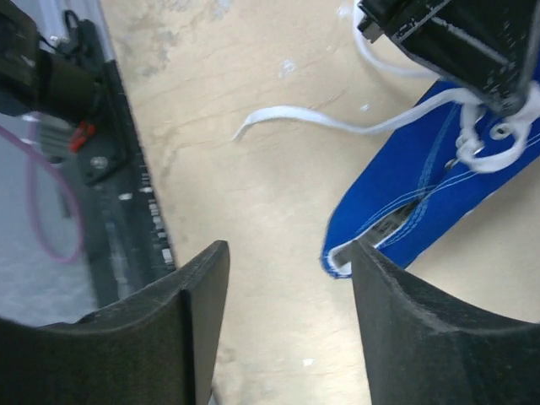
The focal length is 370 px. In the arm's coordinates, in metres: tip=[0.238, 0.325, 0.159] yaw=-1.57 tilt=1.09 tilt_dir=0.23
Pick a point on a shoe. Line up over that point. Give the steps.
Shoe: pixel (456, 151)
Where the gripper would land: (339, 251)
Offset right in the picture ~ 0.068 m
Offset up in the picture ~ 0.061 m
Picture right, in the arm's axes = (cos(yaw), sin(yaw)) = (cos(-1.57), sin(-1.57)) = (0.001, -1.000)
Picture up, in the arm's axes = (-sin(yaw), cos(yaw)) = (1.000, 0.001)
Move = offset right * picture right + offset up * picture up = 0.068 * (0.001, -1.000) + 0.061 * (1.000, 0.001) = (0.061, -0.068) m
Target = tip + move = (0.238, 0.325) + (0.061, -0.068) = (0.299, 0.257) m
Length of the move = sqrt(0.061**2 + (-0.068)**2) = 0.091 m
Lined up before the move (within 0.02 m)? 0.091 >= 0.02, so no
